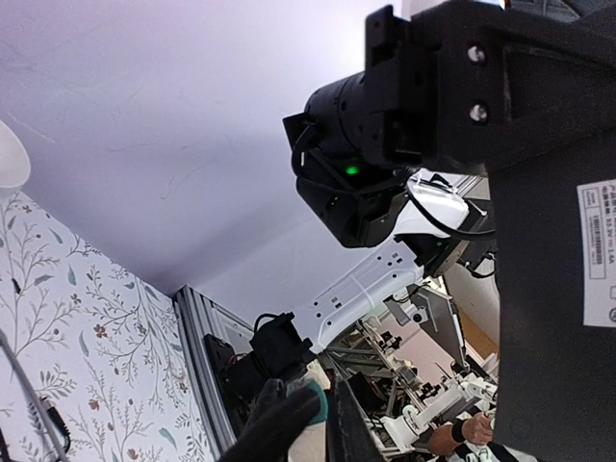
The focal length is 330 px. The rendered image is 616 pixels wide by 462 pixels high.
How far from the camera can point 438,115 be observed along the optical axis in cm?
10.2

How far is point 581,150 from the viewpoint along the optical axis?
0.220 feet

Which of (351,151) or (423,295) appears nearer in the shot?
(351,151)

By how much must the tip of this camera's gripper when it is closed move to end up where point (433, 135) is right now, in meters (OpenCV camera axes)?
(0.044, -0.083, 0.011)

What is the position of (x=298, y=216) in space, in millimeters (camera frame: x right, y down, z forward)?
(-12, -19, 620)

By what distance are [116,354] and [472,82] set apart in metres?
0.390

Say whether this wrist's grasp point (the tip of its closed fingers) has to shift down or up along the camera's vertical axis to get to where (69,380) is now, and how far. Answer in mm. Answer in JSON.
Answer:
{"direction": "down", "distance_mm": 89}

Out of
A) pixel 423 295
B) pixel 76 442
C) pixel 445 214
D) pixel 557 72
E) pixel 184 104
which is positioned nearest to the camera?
pixel 557 72

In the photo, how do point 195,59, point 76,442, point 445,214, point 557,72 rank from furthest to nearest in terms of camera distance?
point 195,59 → point 445,214 → point 76,442 → point 557,72

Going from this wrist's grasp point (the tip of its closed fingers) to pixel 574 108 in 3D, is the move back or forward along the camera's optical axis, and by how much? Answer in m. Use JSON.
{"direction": "back", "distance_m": 0.029}

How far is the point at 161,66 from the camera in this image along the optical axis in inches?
14.89

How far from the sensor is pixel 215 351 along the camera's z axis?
487mm

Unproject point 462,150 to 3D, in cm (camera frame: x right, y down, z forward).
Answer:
(5.0, -2.4, 9.4)

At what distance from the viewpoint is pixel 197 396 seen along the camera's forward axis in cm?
37.8

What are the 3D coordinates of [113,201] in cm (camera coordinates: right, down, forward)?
(-29.5, -3.8, 44.5)

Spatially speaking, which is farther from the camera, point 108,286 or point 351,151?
point 108,286

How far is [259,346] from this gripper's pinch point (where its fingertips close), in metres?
0.373

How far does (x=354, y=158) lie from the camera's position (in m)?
0.215

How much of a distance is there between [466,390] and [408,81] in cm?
111.9

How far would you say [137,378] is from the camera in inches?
12.10

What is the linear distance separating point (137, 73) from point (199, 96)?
0.318 ft

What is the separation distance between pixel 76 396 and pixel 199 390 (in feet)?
0.654

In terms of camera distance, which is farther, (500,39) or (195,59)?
(195,59)

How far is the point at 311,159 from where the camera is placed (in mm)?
240

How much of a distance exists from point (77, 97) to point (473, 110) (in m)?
0.461

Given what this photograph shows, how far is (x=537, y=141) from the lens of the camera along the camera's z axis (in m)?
0.074

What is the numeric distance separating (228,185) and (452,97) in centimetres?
46.2
